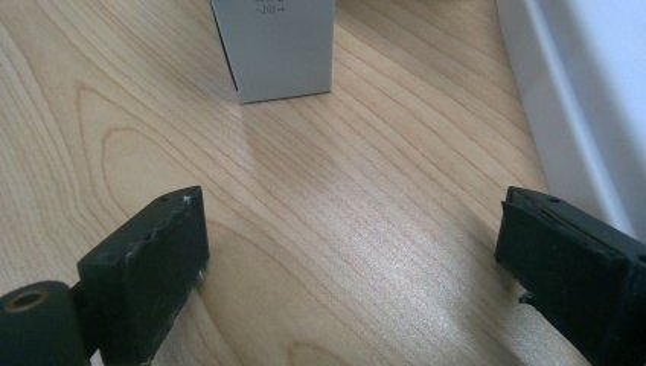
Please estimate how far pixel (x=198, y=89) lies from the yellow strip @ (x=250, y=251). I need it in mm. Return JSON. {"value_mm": null}
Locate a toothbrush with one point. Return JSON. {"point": null}
